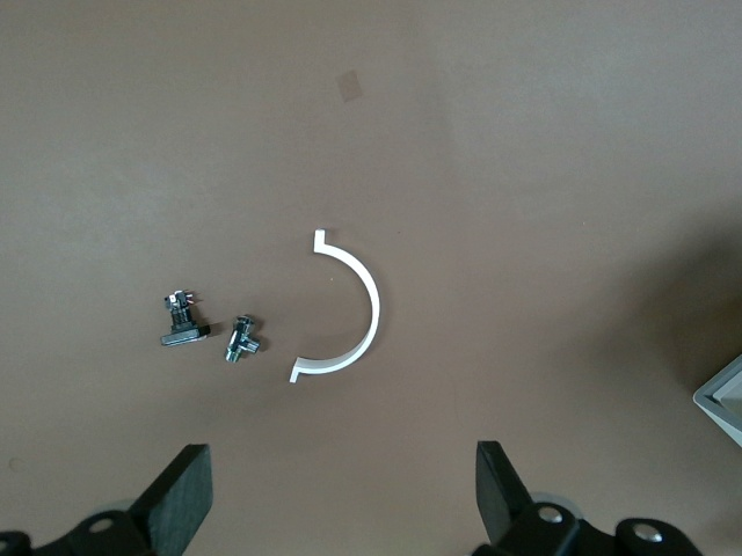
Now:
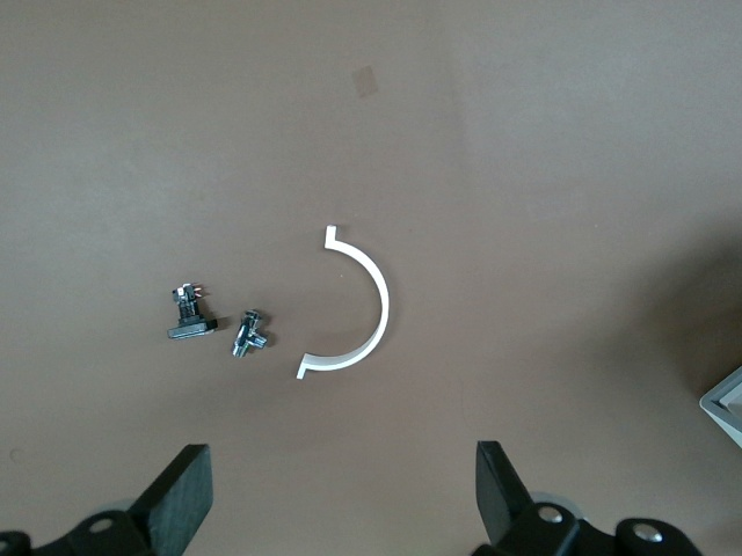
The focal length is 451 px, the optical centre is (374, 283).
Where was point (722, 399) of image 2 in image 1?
[715, 393]
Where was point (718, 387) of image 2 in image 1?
[711, 381]
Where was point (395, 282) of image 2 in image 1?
[385, 284]
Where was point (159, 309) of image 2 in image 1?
[152, 317]
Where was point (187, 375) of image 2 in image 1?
[181, 382]
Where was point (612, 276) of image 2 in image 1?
[602, 273]
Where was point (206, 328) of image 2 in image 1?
[199, 334]
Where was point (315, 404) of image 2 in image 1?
[310, 408]
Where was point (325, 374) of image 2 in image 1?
[317, 377]
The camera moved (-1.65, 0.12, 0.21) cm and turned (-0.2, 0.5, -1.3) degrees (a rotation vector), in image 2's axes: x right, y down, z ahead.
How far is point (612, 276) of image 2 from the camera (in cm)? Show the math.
Same point in image 1: (602, 273)
Lens distortion: small
Without the rotation = (602, 273) rotated by (0.2, -0.5, 1.3) degrees = (597, 277)
Shift in x = 597 − 612 = -15 px
Pixels from centre = 597 − 374 = 223 px
Depth = (focal length × move right − pixels from centre × move ahead) / shift = (451 × (-1.65) − 223 × 0.21) / (-15) = (-744.15 − 46.83) / (-15) = -790.98 / (-15) = 52.7 cm
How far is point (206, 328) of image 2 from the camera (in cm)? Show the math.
Same point in image 1: (199, 334)
Lens distortion: small
Without the rotation = (199, 334) rotated by (0.2, -0.5, 1.3) degrees = (193, 329)
Shift in x = 193 − 206 = -13 px
Pixels from centre = 193 − 374 = -181 px
Depth = (focal length × move right − pixels from centre × move ahead) / shift = (451 × (-1.65) − (-181) × 0.21) / (-13) = (-744.15 − (-38.01)) / (-13) = -706.14 / (-13) = 54.3 cm
